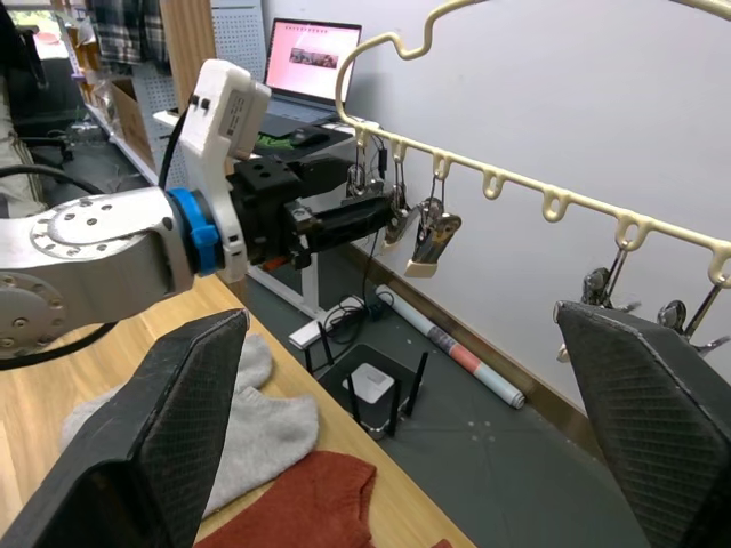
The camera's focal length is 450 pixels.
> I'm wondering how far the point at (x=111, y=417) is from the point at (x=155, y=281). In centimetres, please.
19.4 centimetres.
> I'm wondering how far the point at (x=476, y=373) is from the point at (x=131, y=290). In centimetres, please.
117.4 centimetres.
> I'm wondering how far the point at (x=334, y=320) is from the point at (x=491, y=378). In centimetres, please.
49.9 centimetres.
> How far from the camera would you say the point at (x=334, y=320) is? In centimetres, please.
139.7 centimetres.
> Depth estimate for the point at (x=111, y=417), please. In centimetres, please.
6.3 centimetres.
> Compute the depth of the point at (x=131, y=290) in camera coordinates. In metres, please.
0.229 metres.
